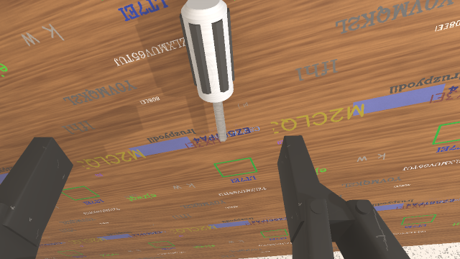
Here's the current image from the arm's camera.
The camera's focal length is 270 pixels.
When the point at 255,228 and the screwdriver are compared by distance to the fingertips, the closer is the screwdriver.
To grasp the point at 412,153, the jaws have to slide right.
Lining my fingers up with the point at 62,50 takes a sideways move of 0.07 m left.
